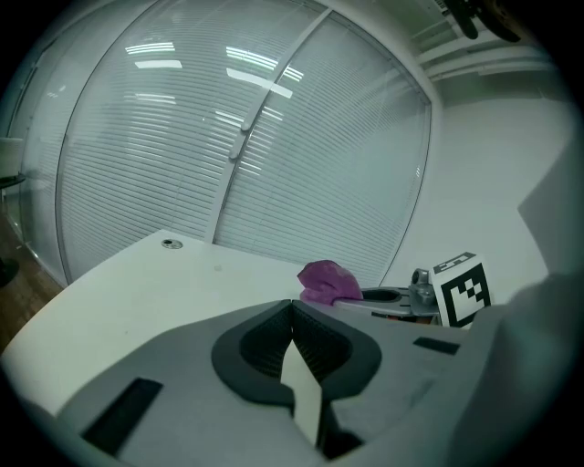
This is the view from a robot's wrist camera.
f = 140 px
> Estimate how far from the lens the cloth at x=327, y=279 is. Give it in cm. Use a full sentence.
Relative to the camera, the cloth at x=327, y=279 sits at a depth of 19.7 cm.
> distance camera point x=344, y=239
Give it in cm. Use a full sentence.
The estimated depth of point x=344, y=239 from the camera is 68.4 cm.
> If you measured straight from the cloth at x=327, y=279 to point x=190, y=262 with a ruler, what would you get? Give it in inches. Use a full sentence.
The 3D distance between the cloth at x=327, y=279 and point x=190, y=262 comes to 14.1 in.
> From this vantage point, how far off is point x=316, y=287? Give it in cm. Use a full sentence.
Point x=316, y=287 appears at a camera distance of 20.7 cm.
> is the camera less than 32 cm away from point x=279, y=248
no
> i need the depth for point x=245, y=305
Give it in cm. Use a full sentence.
The camera is separated from point x=245, y=305 by 27.4 cm.
